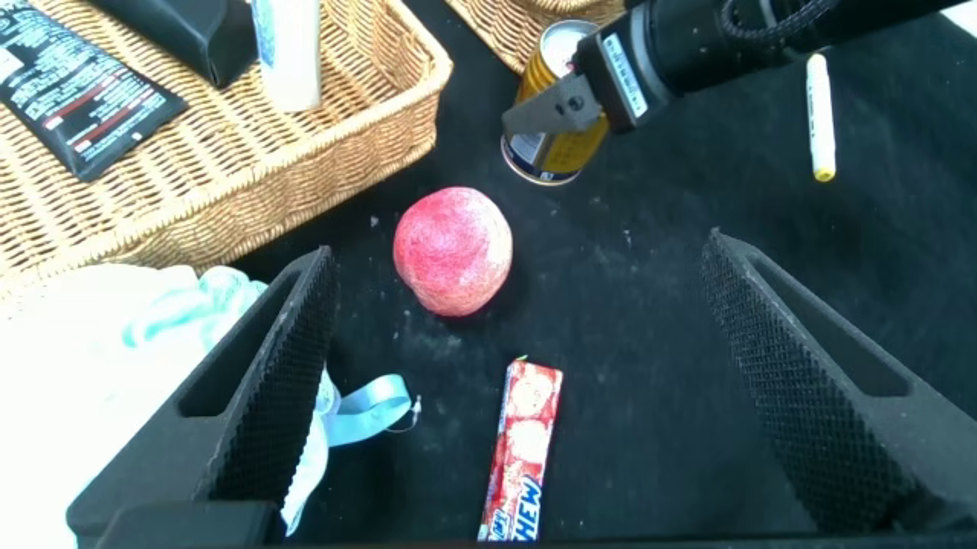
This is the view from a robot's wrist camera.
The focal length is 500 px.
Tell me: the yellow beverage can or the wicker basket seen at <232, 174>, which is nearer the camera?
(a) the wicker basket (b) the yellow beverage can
(a) the wicker basket
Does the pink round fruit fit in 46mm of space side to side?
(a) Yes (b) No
(b) No
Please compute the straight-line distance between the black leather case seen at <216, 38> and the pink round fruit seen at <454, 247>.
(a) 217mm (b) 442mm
(a) 217mm
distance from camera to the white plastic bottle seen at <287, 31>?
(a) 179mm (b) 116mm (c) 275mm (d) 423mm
(c) 275mm
